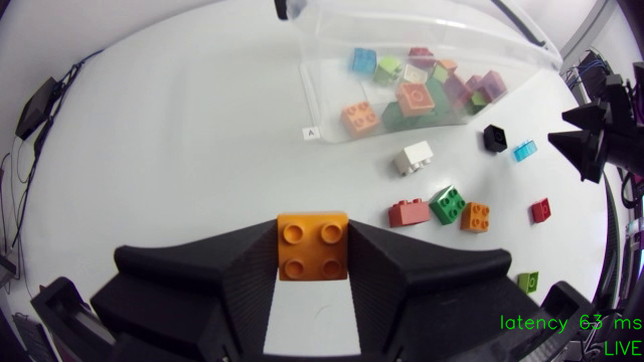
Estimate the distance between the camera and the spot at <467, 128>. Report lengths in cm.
The z-distance from the camera to the spot at <467, 128> is 27.0 cm.
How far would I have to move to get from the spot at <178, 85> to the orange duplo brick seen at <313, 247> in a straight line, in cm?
distance from the spot at <178, 85> to the orange duplo brick seen at <313, 247> is roughly 31.4 cm
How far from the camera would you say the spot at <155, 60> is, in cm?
From the viewpoint of this photo, the spot at <155, 60> is 30.7 cm away.
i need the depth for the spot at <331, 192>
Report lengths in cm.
The spot at <331, 192> sits 23.3 cm from the camera.
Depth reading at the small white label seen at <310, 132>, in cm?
Looking through the camera, the small white label seen at <310, 132> is about 25.7 cm away.
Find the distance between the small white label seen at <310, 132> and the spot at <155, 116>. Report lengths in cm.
As the crow flies, the small white label seen at <310, 132> to the spot at <155, 116> is 22.3 cm.
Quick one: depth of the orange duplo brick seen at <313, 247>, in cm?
The camera depth at the orange duplo brick seen at <313, 247> is 9.4 cm.
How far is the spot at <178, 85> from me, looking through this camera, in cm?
The estimated depth of the spot at <178, 85> from the camera is 28.3 cm.
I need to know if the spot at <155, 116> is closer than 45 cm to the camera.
yes
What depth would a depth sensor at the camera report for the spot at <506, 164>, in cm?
Seen from the camera, the spot at <506, 164> lies at a depth of 25.2 cm.
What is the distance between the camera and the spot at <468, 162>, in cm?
The spot at <468, 162> is at a depth of 25.1 cm.
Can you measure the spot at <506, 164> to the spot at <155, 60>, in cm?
Measured point to point, the spot at <506, 164> and the spot at <155, 60> are 60.6 cm apart.
